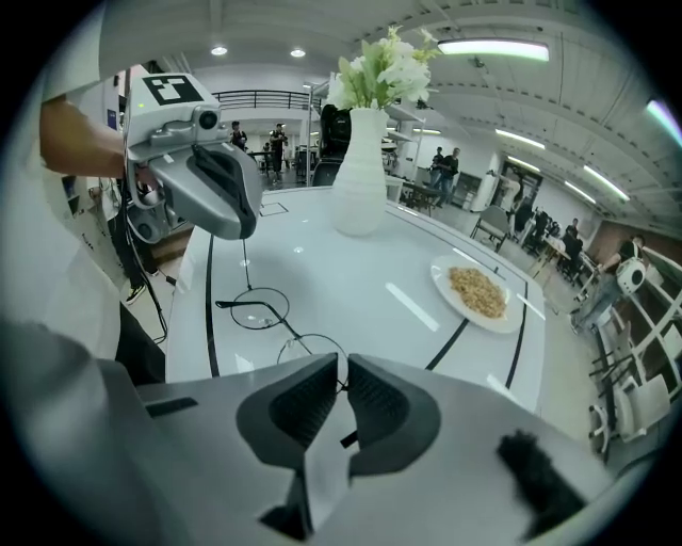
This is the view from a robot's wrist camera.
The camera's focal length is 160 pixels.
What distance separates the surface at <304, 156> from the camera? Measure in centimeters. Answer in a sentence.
In camera coordinates, the surface at <304, 156> has a depth of 358.5 cm.
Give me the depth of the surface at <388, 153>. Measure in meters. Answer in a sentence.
In this image, the depth of the surface at <388, 153> is roughly 2.249 m.
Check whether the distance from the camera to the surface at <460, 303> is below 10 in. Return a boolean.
True
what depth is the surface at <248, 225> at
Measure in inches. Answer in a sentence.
From where the picture was taken, the surface at <248, 225> is about 4.1 in away.
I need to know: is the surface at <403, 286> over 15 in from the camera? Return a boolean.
False
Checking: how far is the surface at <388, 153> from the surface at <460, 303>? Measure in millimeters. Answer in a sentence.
Taking depth into account, the surface at <388, 153> and the surface at <460, 303> are 2977 mm apart.
